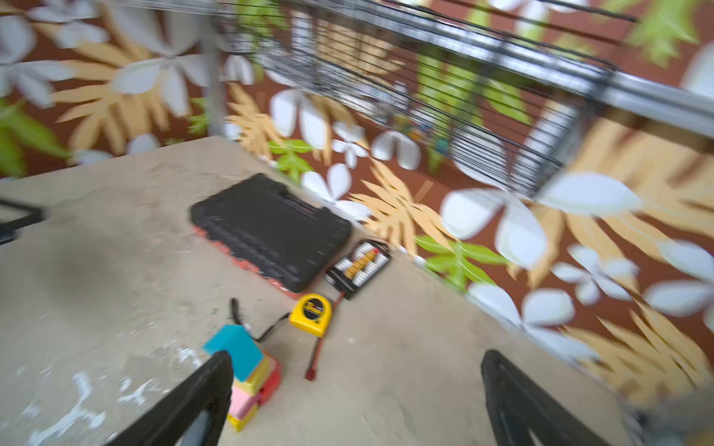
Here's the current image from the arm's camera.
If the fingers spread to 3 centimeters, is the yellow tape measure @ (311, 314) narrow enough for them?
No.
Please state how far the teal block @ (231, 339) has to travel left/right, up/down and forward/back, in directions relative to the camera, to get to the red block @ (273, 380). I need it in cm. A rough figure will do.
right 2, down 7, forward 6
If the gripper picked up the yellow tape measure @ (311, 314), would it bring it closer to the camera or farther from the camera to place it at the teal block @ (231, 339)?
closer
